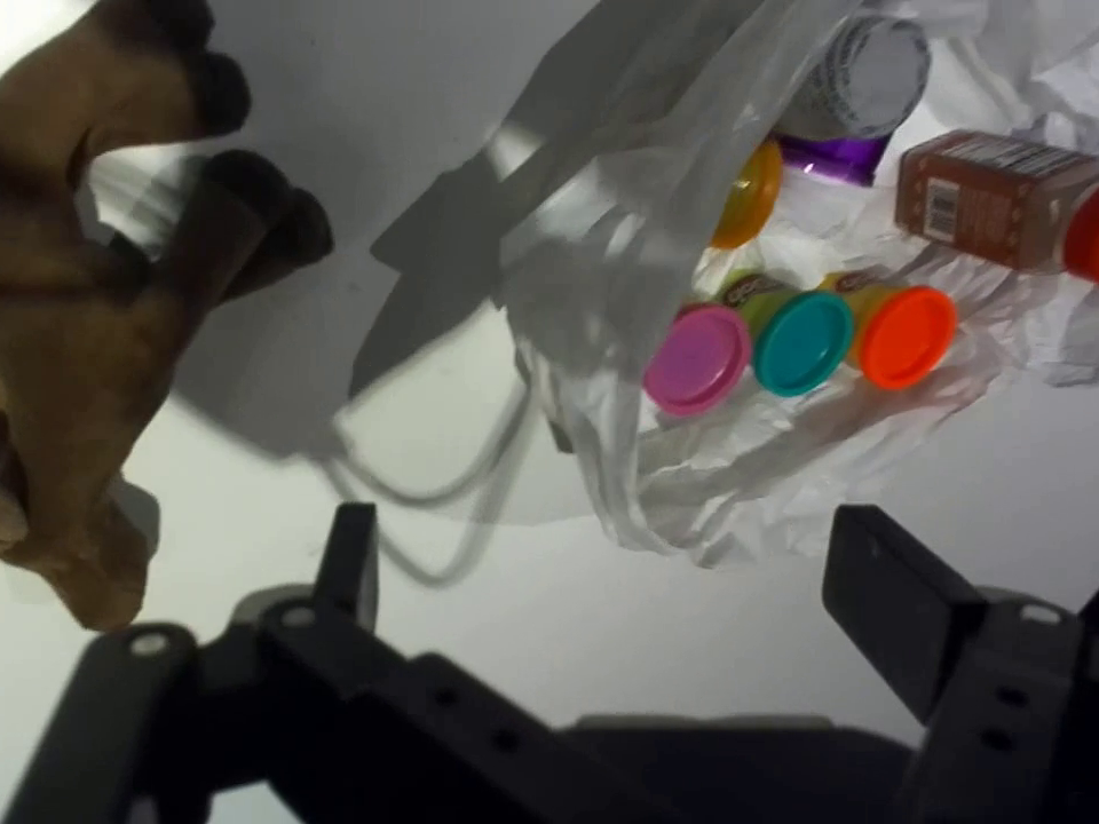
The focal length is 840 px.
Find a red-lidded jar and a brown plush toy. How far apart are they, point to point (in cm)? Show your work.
Red-lidded jar: pixel (995, 203), depth ~ 37.9 cm
Brown plush toy: pixel (68, 331), depth ~ 27.1 cm
Difference across the image ~ 37.6 cm
Depth difference = 37.9 - 27.1 = 10.8 cm
Straight-line distance = sqrt(difference across the image**2 + depth difference**2) = sqrt(37.6**2 + 10.8**2) = 39.1 cm
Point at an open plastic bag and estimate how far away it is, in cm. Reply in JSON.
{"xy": [599, 331], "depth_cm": 28.9}
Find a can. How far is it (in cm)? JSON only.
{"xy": [874, 76], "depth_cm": 29.4}
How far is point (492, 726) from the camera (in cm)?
8.7
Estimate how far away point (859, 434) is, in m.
0.391
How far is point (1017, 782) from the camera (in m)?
0.078
